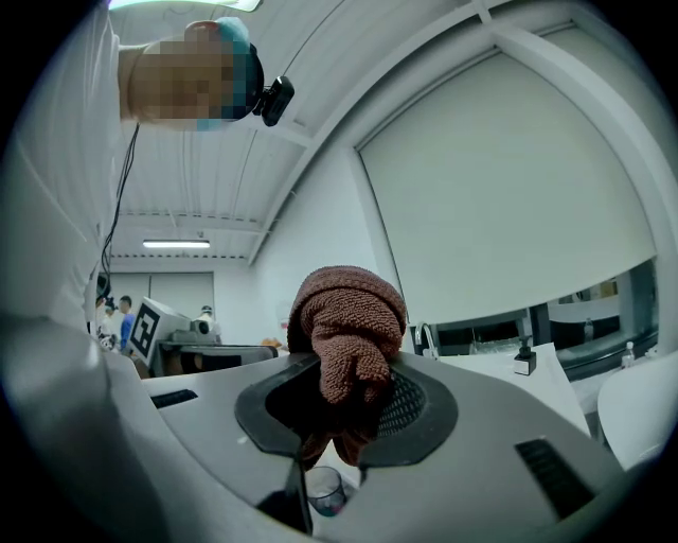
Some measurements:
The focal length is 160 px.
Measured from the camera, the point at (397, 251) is 1.07m away.
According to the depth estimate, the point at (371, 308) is 0.08m from the camera.
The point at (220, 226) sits 2.16m from the camera.
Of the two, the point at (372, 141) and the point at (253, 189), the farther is the point at (253, 189).
